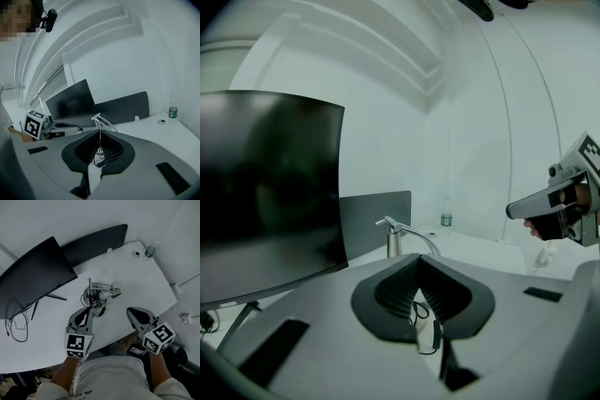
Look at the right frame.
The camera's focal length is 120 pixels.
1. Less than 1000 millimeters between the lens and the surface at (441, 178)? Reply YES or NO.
YES.
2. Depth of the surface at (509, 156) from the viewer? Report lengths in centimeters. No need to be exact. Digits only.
46
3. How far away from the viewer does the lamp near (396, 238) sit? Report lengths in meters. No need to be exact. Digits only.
0.18
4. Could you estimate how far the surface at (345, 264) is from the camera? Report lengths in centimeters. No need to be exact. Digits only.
26
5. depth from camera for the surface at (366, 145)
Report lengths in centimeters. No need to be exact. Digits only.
46
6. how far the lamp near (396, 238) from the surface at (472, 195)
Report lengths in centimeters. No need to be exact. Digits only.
66
